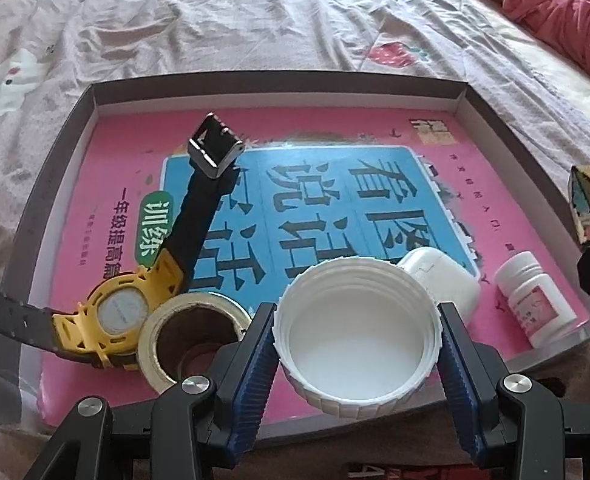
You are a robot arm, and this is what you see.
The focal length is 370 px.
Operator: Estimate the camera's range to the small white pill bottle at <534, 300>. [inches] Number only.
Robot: 6.0
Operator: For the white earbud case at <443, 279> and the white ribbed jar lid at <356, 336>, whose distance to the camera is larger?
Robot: white earbud case
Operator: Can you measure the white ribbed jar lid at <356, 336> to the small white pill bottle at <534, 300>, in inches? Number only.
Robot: 4.0
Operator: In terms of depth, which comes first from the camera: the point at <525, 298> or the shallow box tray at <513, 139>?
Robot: point at <525, 298>
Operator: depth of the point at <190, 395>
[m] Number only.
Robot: 0.080
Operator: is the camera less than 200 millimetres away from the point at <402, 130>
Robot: No
